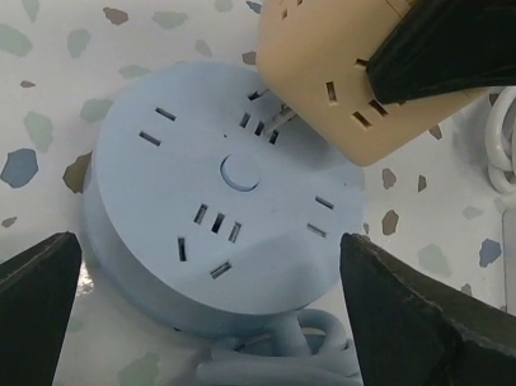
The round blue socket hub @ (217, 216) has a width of 3.6 inches.
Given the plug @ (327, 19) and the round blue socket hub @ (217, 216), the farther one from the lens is the round blue socket hub.
